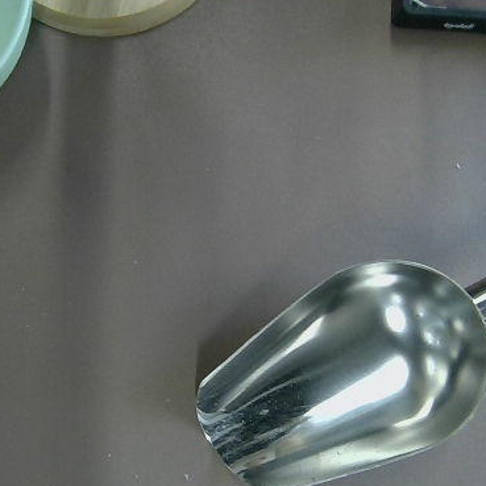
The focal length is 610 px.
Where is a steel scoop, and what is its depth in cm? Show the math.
Location: (353, 376)
Opposite edges: (376, 262), (438, 441)
Apparent span = √((438 - 376)² + (441 - 262)²) = 189 px
True span ≈ 9.4 cm
Depth = focal length × true span / apparent span = 610 × 9.4 / 189 = 30.3 cm
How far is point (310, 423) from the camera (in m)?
0.31
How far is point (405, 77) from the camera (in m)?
0.33
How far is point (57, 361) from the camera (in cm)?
33.3
